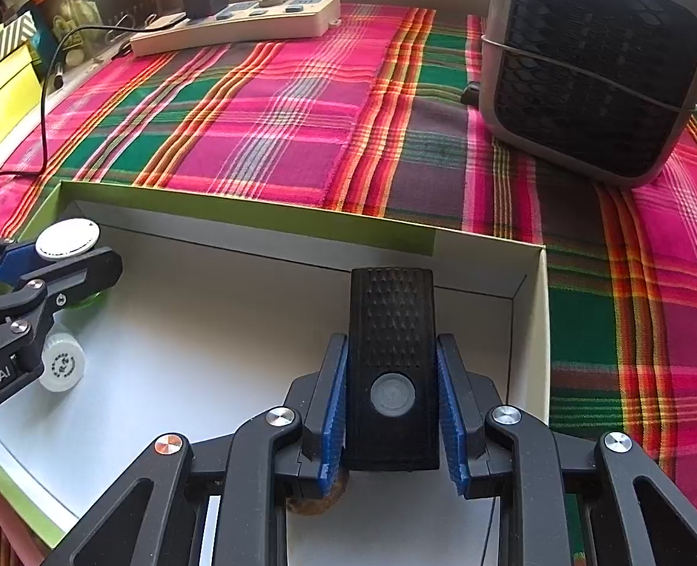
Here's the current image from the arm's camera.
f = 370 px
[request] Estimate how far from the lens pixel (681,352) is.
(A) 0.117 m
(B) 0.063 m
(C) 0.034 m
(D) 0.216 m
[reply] A
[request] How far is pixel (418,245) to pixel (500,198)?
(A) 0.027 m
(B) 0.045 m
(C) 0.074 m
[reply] C
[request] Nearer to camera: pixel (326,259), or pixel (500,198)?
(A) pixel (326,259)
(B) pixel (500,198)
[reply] A
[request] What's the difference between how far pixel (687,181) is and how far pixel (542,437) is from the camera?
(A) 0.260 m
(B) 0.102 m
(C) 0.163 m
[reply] B
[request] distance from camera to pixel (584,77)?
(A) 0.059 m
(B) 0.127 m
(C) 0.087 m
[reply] B
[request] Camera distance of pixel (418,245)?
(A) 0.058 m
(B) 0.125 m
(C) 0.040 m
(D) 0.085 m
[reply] B
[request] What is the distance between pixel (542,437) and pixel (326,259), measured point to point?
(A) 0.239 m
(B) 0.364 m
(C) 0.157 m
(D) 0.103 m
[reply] D
